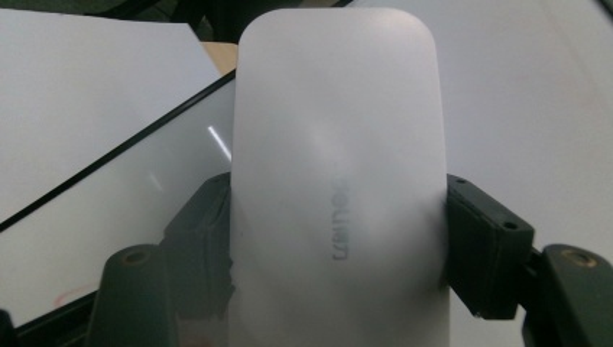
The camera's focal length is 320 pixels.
camera range to the white eraser at (340,190) (cm)	8.6
the point at (590,149) z distance from camera (cm)	11.3
the point at (161,152) distance to camera (cm)	11.6
line length the white eraser at (340,190) to the point at (590,149) (cm)	9.9
larger camera distance the point at (65,256) or the point at (511,217)	point at (65,256)
Euclidean distance the point at (359,315) to the point at (487,201) (cm)	4.4
how much farther the point at (135,109) is than the point at (487,201) (cm)	18.5
estimated 3D distance, the point at (135,109) to the point at (65,256) (cm)	17.9
